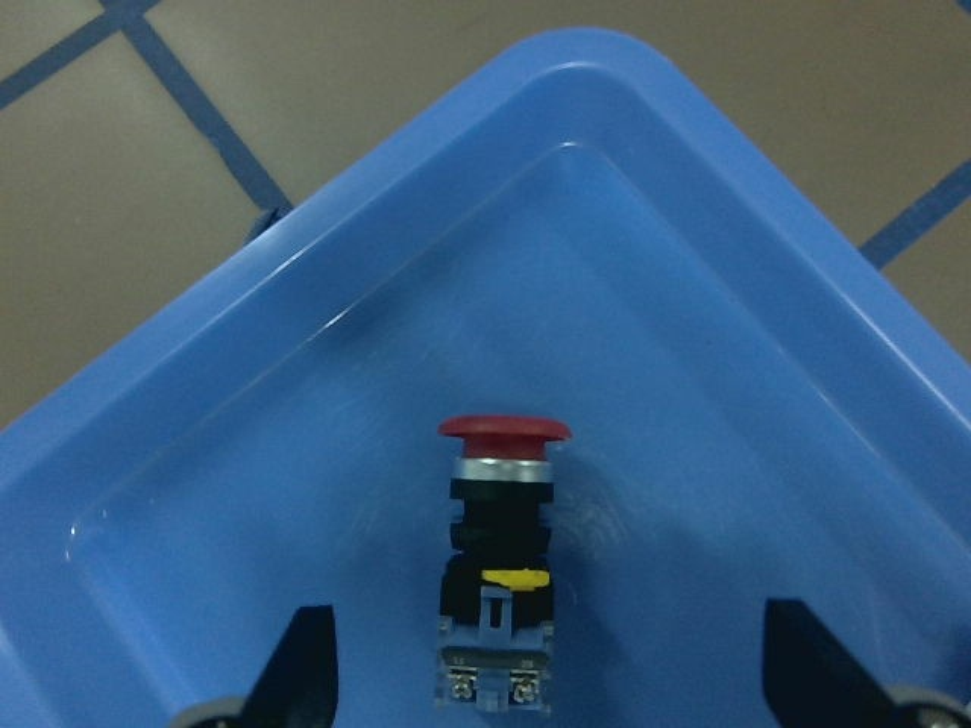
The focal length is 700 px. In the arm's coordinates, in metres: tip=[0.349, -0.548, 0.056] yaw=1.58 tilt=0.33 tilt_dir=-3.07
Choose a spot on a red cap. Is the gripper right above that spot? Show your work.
Red cap: pixel (493, 436)
Where the gripper would land: (540, 607)
Gap right in the image: about -0.012 m
Gap up in the image: about 0.044 m
Image right, in the arm's axes = (cos(yaw), sin(yaw)) = (cos(1.58), sin(1.58)) = (-0.009, 1.000)
Image up, in the arm's axes = (-sin(yaw), cos(yaw)) = (-1.000, -0.009)
Move = gap right * image right + gap up * image up = -0.012 * (-0.009, 1.000) + 0.044 * (-1.000, -0.009) = (-0.044, -0.012) m
New position = tip + move = (0.349, -0.548) + (-0.044, -0.012) = (0.305, -0.560) m
Length of the move = sqrt((-0.044)^2 + (-0.012)^2) = 0.046 m
Lined up (within 0.02 m)? 0.046 >= 0.02, so no
